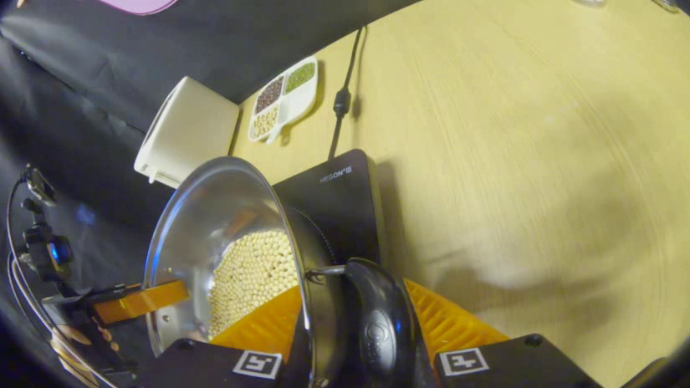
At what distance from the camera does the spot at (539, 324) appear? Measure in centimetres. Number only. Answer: 11.3
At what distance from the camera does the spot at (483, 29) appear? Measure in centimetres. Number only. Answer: 20.4
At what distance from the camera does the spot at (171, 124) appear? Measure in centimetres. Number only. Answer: 38.3
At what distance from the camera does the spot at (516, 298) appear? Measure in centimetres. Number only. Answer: 13.0
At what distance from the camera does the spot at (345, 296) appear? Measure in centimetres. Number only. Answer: 12.2
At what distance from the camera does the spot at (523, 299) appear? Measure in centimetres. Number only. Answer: 12.7
